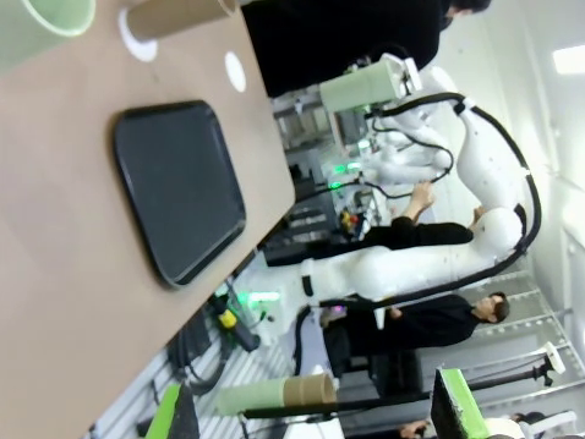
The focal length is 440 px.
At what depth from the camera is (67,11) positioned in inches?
11.69

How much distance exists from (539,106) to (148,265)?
166.13 inches

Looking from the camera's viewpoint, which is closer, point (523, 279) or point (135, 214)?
point (135, 214)

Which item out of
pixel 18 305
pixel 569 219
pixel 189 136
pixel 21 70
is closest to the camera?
pixel 18 305

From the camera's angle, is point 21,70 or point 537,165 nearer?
point 21,70

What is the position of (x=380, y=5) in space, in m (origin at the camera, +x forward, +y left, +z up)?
(1.163, -0.252, 0.612)

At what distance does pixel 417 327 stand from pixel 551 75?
2.602 meters

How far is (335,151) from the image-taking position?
108.91 inches

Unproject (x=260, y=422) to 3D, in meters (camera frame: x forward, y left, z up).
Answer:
(1.086, 0.083, -0.531)

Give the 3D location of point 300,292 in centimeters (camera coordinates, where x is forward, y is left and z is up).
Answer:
(114.3, -2.1, -18.9)

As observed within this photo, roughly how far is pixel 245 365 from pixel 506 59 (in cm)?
453.6

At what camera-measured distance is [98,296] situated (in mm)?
468

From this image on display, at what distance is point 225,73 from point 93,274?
2.110ft

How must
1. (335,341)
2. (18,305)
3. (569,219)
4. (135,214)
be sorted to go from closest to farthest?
(18,305) < (135,214) < (335,341) < (569,219)

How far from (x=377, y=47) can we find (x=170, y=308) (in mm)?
978

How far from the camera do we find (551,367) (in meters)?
0.700

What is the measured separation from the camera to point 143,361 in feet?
1.686

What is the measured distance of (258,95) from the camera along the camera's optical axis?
1162 millimetres

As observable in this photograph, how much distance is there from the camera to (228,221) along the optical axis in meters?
0.828

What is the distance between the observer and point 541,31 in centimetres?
323.9

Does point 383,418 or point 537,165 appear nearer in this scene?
point 383,418

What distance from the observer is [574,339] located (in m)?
3.488

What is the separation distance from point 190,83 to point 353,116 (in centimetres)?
181.7
